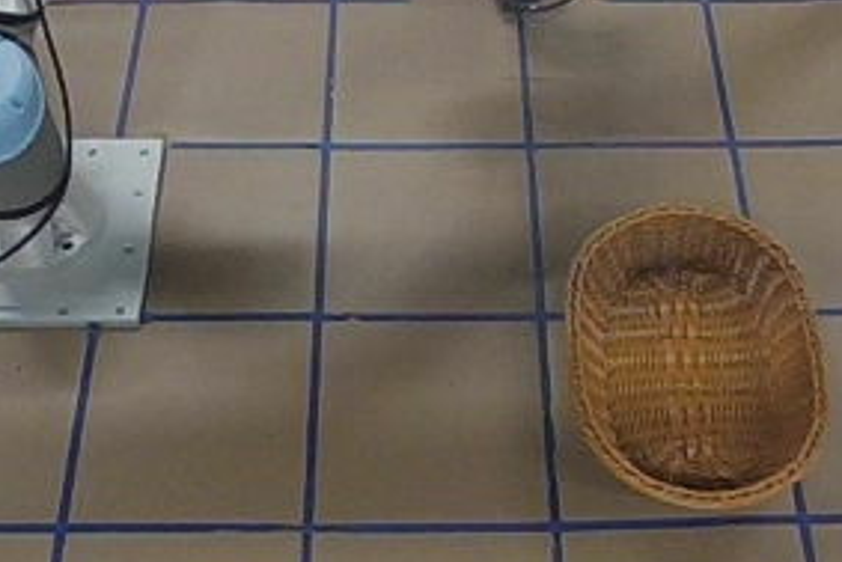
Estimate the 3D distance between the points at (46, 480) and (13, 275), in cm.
24.4
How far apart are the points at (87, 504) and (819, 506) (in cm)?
71.6
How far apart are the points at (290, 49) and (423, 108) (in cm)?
19.7
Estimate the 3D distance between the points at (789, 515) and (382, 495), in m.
0.40
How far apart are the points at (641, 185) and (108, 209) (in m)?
0.60
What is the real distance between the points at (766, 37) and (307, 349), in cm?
72.0
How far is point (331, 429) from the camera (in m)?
1.12
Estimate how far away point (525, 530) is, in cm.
105.8
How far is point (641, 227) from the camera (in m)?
1.17
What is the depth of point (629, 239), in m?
1.17
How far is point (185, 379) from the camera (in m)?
1.15
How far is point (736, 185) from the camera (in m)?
1.26
